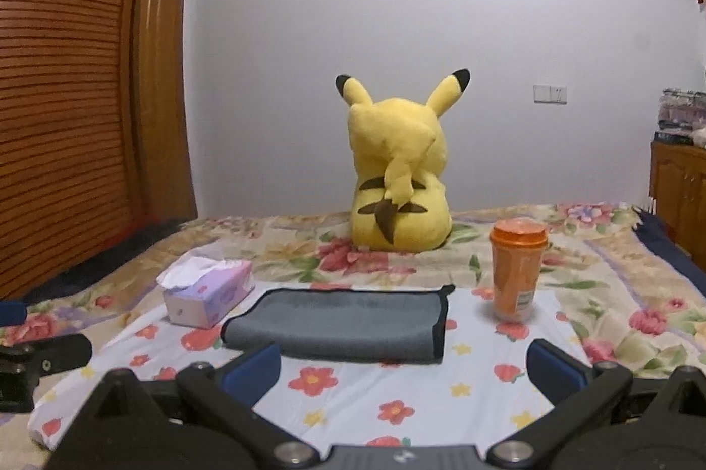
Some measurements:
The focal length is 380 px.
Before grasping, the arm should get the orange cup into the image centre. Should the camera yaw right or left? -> right
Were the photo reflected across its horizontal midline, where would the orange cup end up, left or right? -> right
